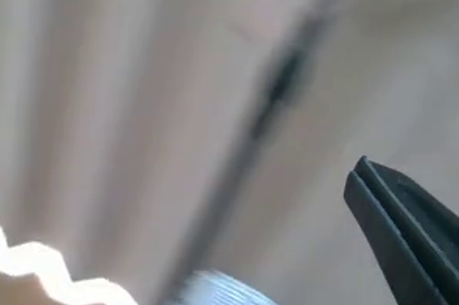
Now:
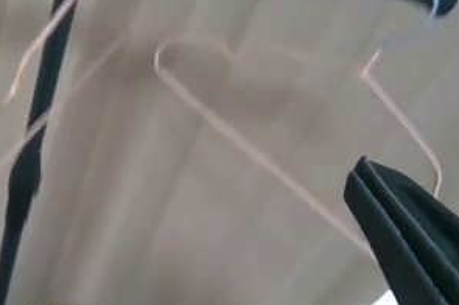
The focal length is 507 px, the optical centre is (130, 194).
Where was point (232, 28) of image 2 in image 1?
out of view
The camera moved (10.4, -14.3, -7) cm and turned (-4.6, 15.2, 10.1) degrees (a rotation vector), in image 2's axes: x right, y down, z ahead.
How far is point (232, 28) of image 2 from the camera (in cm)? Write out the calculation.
Match in image 1: out of view, so can't triangulate
Estimated depth ≈ 76.7 cm
